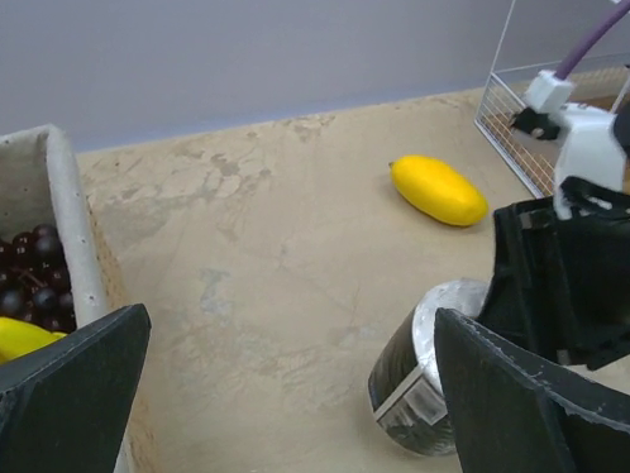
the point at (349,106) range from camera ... 73.1 cm
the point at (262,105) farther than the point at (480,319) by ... 36.9 cm
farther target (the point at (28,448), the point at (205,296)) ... the point at (205,296)
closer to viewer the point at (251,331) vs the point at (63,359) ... the point at (63,359)
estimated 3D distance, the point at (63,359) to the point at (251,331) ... 39.1 cm
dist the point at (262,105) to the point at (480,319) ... 47.6 cm
